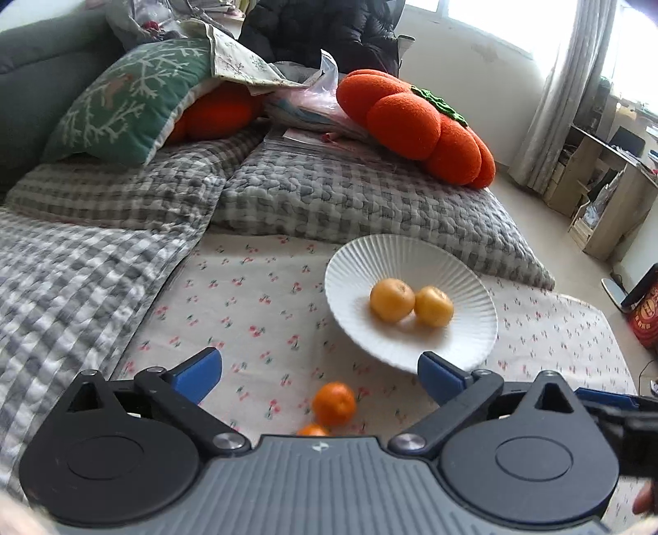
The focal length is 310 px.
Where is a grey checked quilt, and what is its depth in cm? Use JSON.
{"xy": [92, 238], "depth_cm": 30.1}
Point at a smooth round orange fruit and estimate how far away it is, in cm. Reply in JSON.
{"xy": [432, 309], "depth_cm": 32.2}
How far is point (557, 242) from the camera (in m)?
1.45
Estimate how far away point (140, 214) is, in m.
0.37
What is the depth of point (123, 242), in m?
0.31
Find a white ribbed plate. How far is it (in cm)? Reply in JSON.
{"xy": [371, 259], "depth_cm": 38.6}
